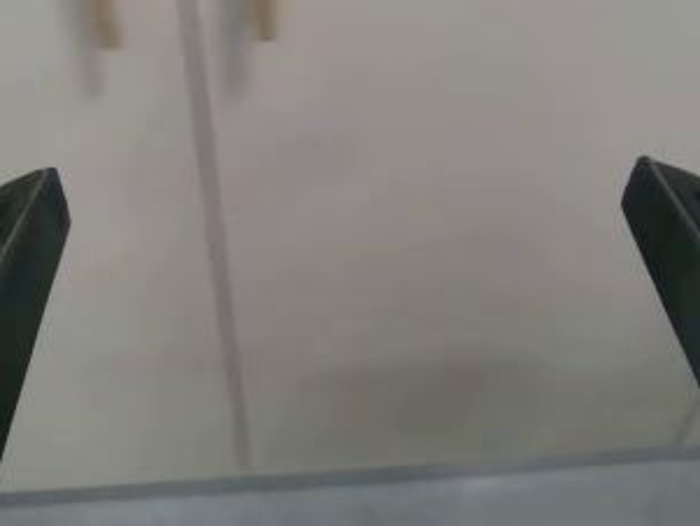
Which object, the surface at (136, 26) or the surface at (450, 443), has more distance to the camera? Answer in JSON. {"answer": "surface at (450, 443)"}
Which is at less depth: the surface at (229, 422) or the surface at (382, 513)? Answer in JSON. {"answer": "surface at (229, 422)"}
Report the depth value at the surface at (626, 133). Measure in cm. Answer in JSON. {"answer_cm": 48}
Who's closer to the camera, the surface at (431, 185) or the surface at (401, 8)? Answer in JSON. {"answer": "surface at (401, 8)"}
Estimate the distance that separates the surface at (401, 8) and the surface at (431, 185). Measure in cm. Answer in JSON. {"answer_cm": 13}
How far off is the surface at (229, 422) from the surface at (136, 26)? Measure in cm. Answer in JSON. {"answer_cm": 38}
